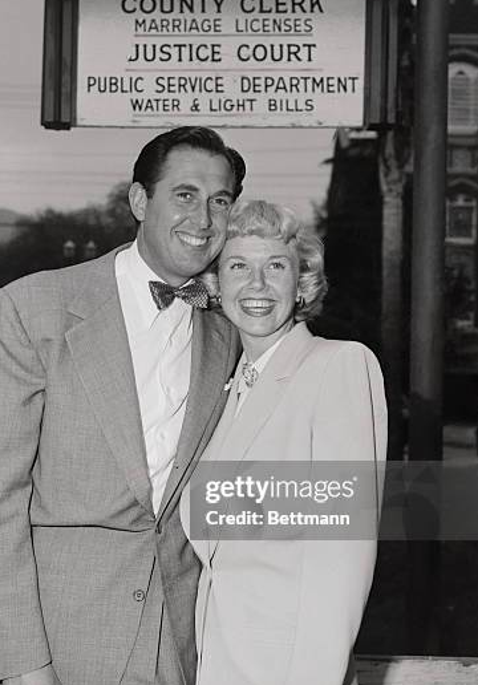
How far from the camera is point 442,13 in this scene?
9.06 feet

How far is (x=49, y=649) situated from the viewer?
6.95 ft

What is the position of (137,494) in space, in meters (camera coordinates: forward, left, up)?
(2.11, 0.19, -0.29)

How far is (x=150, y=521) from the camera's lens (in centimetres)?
215

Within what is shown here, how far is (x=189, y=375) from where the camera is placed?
2.25m

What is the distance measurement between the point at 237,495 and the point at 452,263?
2.92 m

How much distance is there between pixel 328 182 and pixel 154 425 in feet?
7.39

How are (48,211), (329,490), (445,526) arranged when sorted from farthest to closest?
1. (48,211)
2. (445,526)
3. (329,490)

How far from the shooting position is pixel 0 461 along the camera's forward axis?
206 centimetres

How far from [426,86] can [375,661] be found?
1.39 metres

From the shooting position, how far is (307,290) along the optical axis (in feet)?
7.03

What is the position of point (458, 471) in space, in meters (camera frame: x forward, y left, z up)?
(4.27, -0.85, -0.50)

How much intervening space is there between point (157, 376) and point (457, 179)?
9.91 ft

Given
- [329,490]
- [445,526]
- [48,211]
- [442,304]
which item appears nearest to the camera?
[329,490]

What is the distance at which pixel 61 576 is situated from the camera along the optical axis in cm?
213

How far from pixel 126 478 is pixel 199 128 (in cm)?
75

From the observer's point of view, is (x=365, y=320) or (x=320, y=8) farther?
(x=365, y=320)

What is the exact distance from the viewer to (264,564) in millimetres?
1984

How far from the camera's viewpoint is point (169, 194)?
232 centimetres

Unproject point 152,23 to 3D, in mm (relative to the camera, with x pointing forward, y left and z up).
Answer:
(2926, 228, 838)

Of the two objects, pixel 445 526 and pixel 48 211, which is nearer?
pixel 445 526

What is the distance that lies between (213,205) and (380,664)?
1.13m
